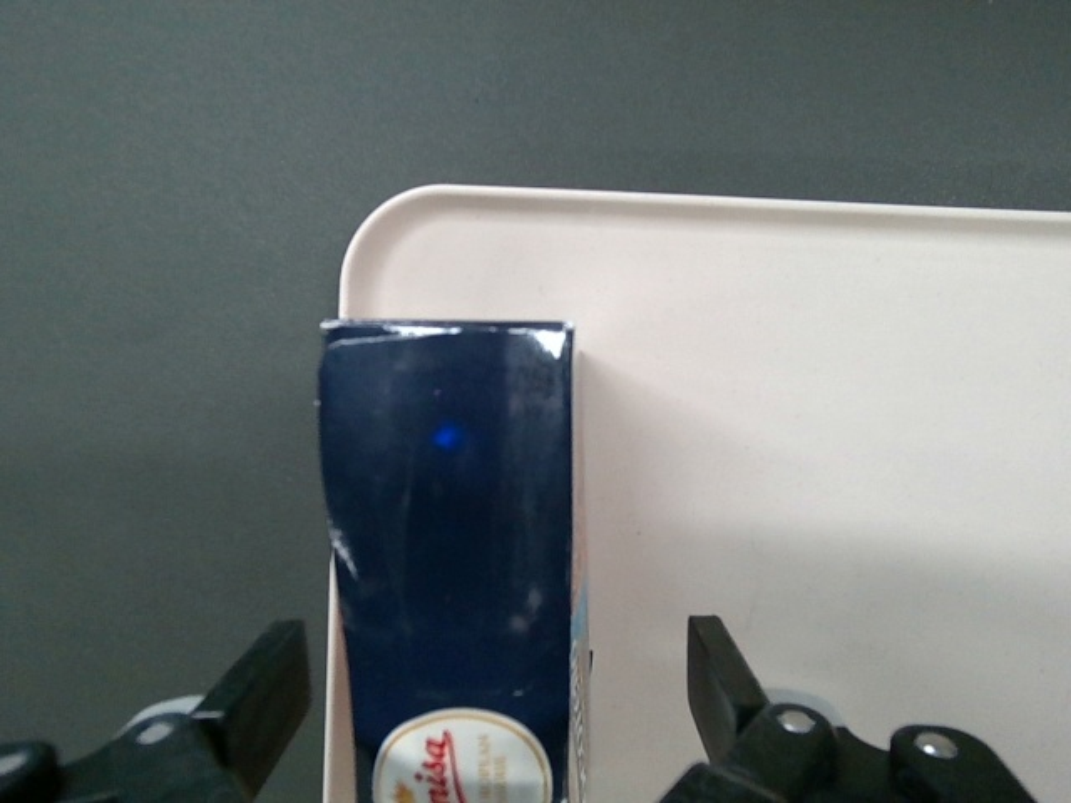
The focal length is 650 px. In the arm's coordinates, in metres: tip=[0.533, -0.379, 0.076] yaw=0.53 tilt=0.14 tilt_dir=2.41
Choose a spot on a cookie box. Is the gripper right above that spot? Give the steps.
Cookie box: at (452, 551)
Where the gripper would land: (492, 618)
Offset right in the image: about -0.005 m
Offset up in the image: about 0.025 m
Image right, in the arm's axes = (cos(yaw), sin(yaw)) = (cos(0.53), sin(0.53)) = (0.863, 0.506)
Image up, in the arm's axes = (-sin(yaw), cos(yaw)) = (-0.506, 0.863)
Move = offset right * image right + offset up * image up = -0.005 * (0.863, 0.506) + 0.025 * (-0.506, 0.863) = (-0.017, 0.019) m
New position = tip + move = (0.533, -0.379) + (-0.017, 0.019) = (0.516, -0.360) m
Distance to move = sqrt((-0.017)^2 + 0.019^2) = 0.025 m
Lined up (within 0.02 m)? 0.025 >= 0.02, so no
